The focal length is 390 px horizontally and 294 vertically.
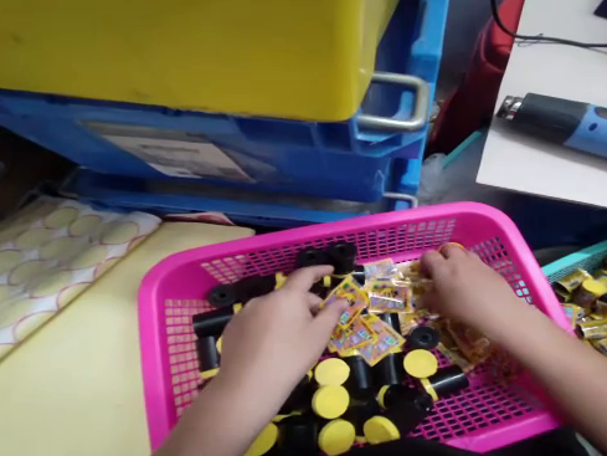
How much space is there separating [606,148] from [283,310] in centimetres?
42.8

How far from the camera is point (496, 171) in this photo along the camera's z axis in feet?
1.431

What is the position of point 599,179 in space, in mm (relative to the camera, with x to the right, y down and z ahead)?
(358, -78, 409)

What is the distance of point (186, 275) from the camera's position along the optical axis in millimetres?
392

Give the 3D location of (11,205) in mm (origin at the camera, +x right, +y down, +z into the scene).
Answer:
(-412, -45, 671)

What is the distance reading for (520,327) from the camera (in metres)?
0.289

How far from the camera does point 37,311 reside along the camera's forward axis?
0.449 metres

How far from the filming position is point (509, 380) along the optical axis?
361 mm

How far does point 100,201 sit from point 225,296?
24.8 cm

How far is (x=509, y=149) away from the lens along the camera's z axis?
1.436 ft

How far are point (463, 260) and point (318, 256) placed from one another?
14.3cm

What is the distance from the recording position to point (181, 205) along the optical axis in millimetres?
519

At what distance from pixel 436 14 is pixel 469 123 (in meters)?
0.516

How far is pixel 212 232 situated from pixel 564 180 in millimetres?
437

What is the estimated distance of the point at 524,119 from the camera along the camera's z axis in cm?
42.1

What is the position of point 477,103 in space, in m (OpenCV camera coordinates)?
(0.313, -0.299, 0.649)

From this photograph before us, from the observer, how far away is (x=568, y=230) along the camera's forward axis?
22.42 inches
